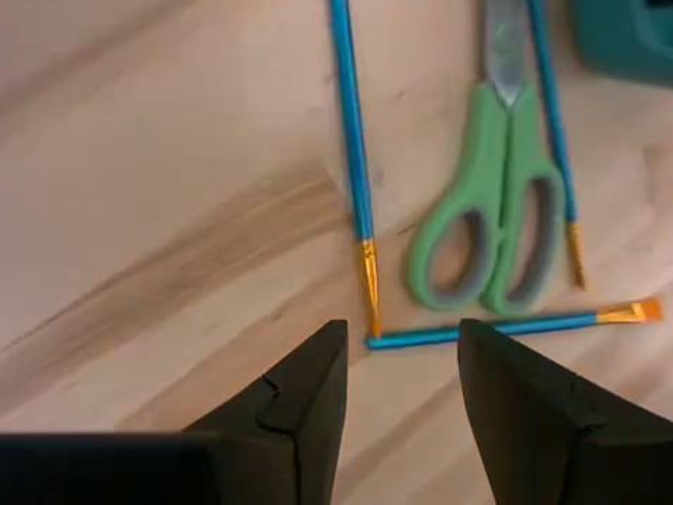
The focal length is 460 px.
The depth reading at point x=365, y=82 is 15.6 centimetres.
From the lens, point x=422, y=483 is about 23.1 centimetres away.
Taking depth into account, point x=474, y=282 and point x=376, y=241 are 5.0 centimetres apart.
